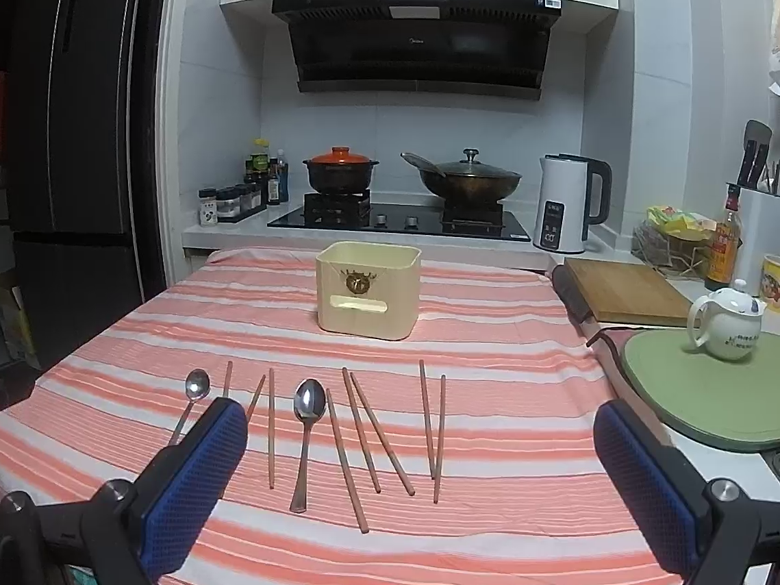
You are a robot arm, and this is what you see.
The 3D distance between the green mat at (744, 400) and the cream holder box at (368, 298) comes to 22.3 in.
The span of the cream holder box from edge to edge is 6.7 in.
